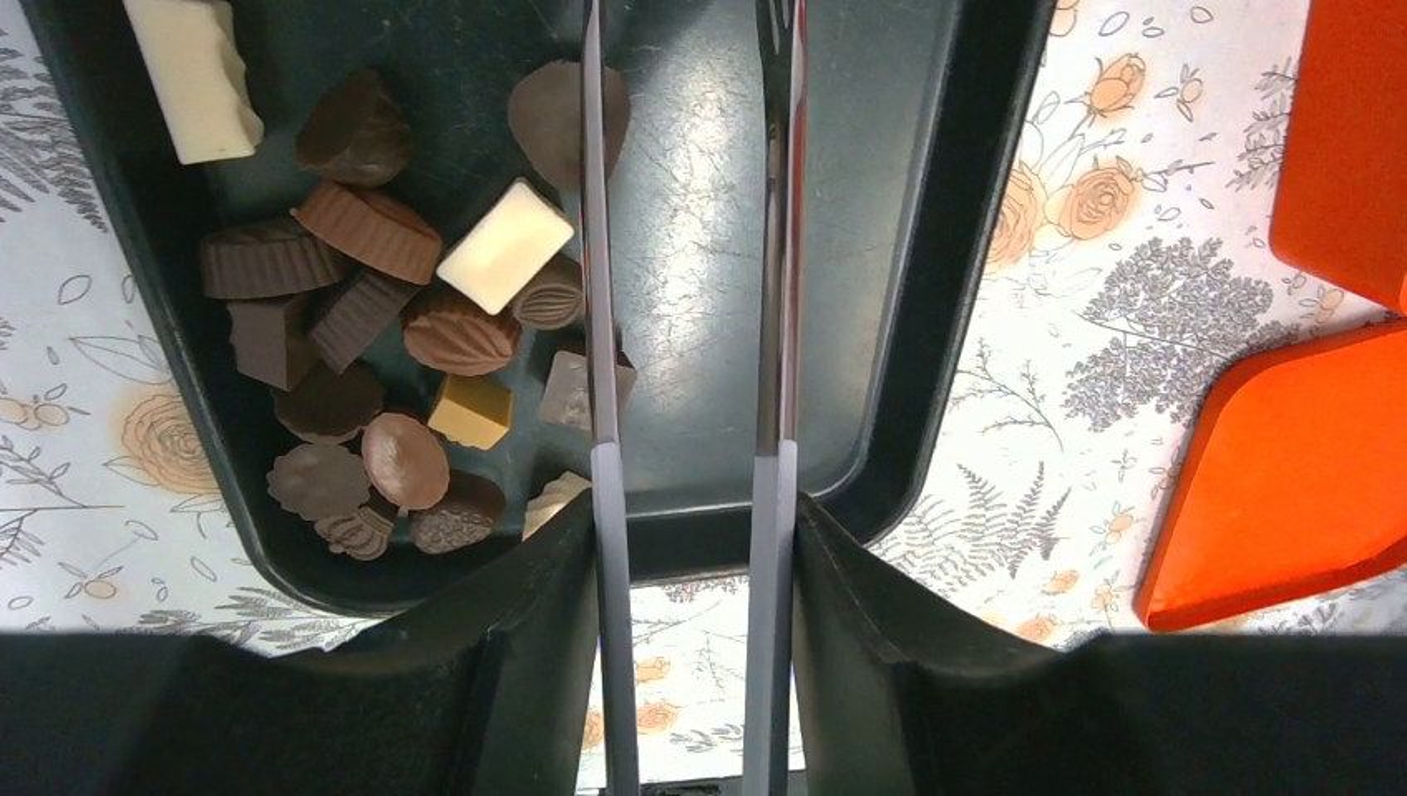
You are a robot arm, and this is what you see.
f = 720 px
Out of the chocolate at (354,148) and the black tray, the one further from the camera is the black tray.
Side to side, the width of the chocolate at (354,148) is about 2.7 cm.
